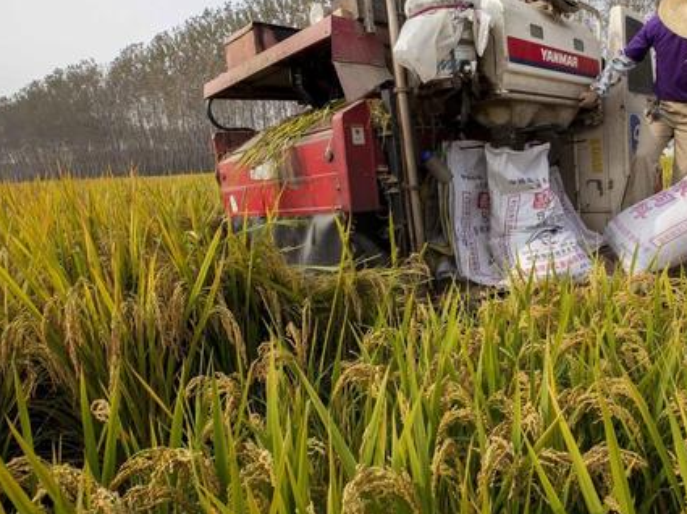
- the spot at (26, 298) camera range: 144 centimetres
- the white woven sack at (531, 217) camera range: 252 centimetres
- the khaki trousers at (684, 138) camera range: 289 centimetres
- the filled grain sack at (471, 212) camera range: 264 centimetres
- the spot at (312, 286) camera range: 189 centimetres
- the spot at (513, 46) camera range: 238 centimetres
